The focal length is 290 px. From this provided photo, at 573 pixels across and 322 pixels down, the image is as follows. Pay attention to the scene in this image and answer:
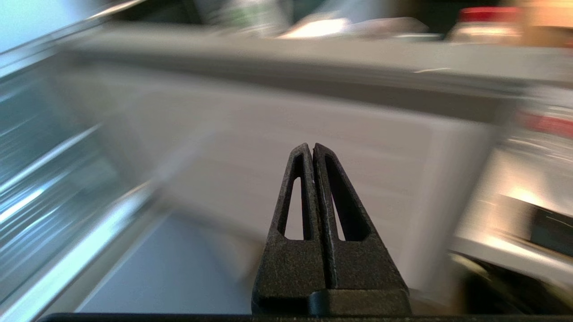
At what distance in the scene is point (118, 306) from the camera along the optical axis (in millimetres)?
639

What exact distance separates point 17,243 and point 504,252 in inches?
32.91

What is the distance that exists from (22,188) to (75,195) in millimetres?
93

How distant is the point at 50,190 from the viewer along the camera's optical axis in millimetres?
560

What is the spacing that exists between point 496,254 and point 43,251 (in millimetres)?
815

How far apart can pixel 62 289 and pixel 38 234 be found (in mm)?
117

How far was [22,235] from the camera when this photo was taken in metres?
0.527

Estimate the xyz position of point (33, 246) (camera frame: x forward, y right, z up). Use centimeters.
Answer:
(54.4, -48.0, -15.9)

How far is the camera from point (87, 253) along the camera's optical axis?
0.615m

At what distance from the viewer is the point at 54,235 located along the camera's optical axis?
0.574 metres

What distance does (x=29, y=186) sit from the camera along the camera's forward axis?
52.7 cm

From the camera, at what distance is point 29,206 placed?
0.532m

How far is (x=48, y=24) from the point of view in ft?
1.497

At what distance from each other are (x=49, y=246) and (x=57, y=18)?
0.425 meters

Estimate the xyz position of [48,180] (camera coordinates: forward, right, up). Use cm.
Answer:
(55.4, -46.1, -3.5)

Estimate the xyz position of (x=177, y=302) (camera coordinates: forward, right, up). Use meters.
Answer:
(0.806, -0.306, -0.395)

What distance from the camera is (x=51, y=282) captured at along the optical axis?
0.564 metres
